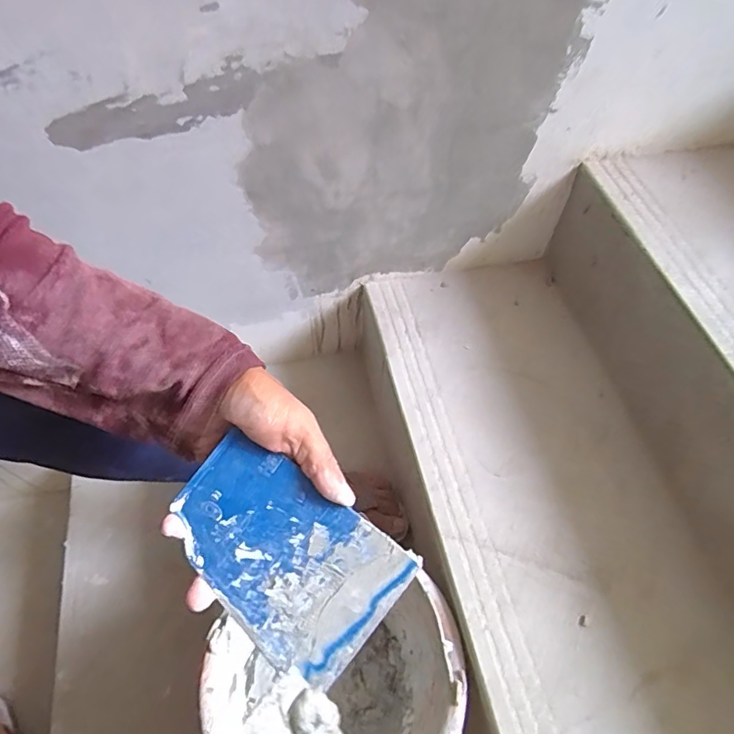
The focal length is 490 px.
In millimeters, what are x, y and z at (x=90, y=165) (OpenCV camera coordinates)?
(-271, -198, 484)

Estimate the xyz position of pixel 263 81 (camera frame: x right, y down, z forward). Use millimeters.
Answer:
(-96, -267, 462)

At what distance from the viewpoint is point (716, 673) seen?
464 millimetres

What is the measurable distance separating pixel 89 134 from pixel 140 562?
65.9 centimetres

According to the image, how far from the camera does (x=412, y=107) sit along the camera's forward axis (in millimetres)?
516

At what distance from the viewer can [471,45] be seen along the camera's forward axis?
482 millimetres

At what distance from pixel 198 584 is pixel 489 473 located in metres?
0.376

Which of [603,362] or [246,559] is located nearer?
[246,559]

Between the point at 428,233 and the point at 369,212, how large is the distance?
0.102 metres

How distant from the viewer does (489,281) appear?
0.746m

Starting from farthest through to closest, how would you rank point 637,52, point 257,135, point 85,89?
point 637,52, point 257,135, point 85,89

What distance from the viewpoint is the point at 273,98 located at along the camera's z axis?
47.7cm

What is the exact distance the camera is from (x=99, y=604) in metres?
0.795

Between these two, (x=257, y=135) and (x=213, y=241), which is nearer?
(x=257, y=135)

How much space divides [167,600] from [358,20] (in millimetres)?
818

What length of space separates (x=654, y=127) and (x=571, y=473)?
0.453m

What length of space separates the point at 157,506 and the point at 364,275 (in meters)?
0.537

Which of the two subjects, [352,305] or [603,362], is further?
[352,305]

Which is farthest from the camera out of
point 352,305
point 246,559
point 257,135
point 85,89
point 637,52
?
point 352,305

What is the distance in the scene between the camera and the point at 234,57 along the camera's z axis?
0.437m

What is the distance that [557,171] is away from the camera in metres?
0.642

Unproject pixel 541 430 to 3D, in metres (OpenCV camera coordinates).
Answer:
(0.219, 0.079, 0.620)

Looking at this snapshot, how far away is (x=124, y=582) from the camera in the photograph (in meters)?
0.809
